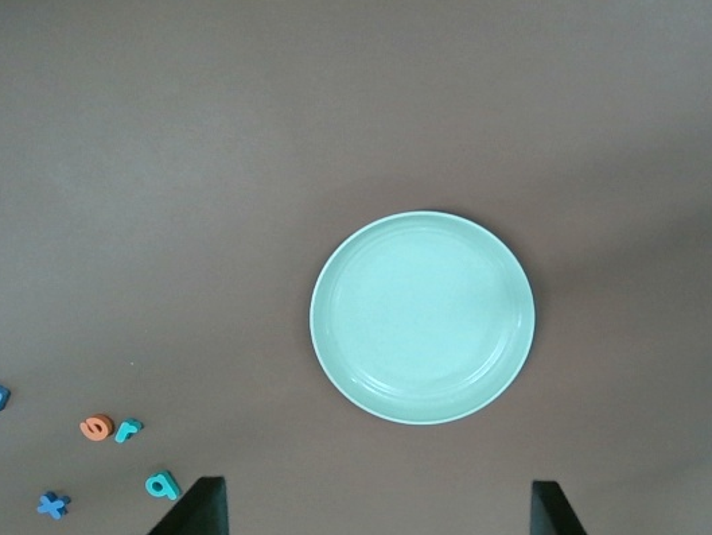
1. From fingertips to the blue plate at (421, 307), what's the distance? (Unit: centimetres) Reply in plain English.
Around 31.9cm, I'd say.
